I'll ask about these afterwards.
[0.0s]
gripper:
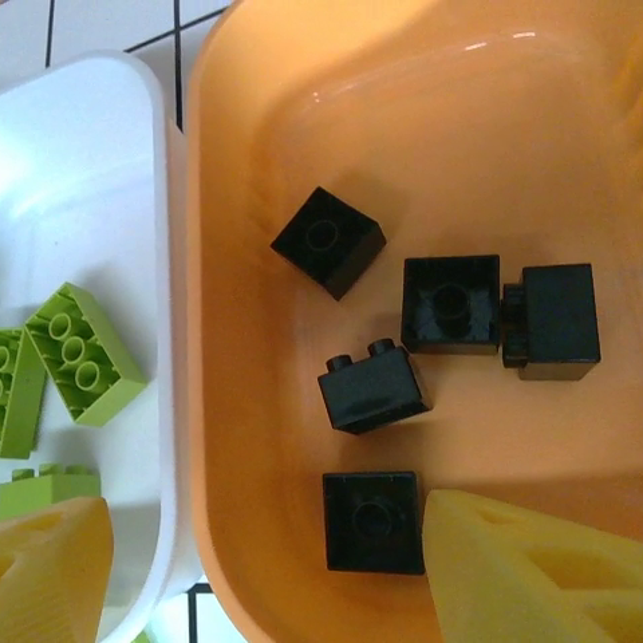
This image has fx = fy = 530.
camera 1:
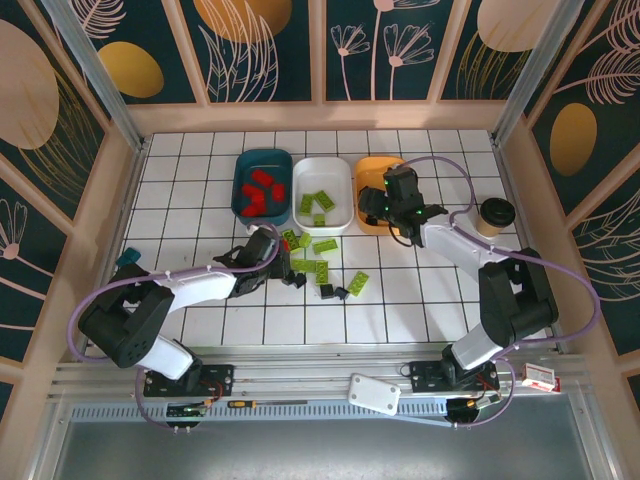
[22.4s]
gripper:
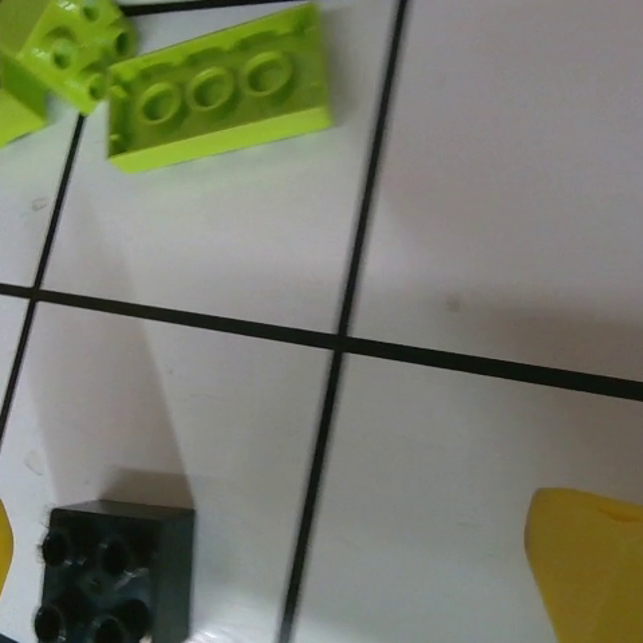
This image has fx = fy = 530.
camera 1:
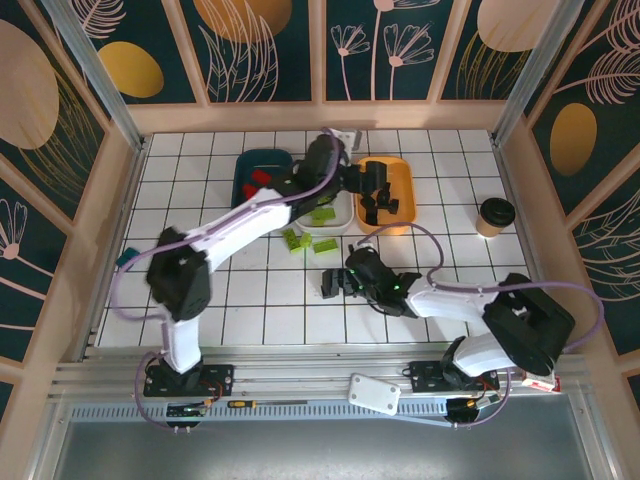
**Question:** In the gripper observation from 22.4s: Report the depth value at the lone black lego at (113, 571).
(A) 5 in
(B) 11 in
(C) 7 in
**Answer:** A

